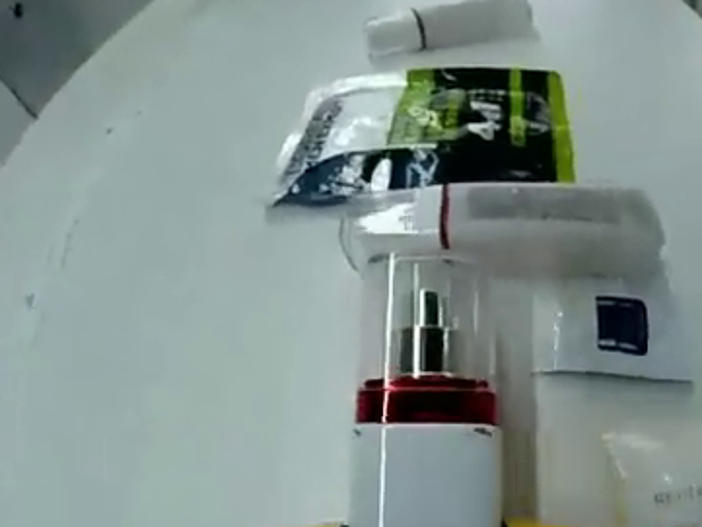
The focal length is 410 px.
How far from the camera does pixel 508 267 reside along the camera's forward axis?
15.0 centimetres

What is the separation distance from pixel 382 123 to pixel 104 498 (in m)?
0.249

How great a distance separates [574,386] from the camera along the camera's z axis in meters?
0.125

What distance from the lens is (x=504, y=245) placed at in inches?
5.59

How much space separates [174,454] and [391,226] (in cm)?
13.6

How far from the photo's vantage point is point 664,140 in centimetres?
17.4

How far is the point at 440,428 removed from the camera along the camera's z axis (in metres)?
0.091

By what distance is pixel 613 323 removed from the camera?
0.427ft

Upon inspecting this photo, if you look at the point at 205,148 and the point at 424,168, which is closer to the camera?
the point at 424,168

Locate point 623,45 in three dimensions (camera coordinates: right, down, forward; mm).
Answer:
(192, -181, 232)

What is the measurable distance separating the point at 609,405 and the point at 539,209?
0.075 m

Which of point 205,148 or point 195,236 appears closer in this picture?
point 195,236

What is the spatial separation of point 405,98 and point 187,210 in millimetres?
146

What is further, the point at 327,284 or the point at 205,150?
the point at 205,150

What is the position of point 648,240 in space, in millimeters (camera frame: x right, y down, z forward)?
(106, -14, 122)

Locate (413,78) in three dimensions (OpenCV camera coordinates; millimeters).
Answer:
(35, -120, 244)

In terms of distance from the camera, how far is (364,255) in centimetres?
16.9

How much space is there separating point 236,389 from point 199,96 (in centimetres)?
28.5

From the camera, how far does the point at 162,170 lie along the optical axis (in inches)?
11.19

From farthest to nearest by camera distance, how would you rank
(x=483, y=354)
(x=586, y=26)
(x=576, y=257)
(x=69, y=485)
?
1. (x=586, y=26)
2. (x=69, y=485)
3. (x=576, y=257)
4. (x=483, y=354)

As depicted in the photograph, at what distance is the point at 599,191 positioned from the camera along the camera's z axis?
0.436ft

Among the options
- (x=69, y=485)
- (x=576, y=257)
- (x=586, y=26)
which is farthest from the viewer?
(x=586, y=26)

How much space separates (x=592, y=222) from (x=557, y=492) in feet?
0.314
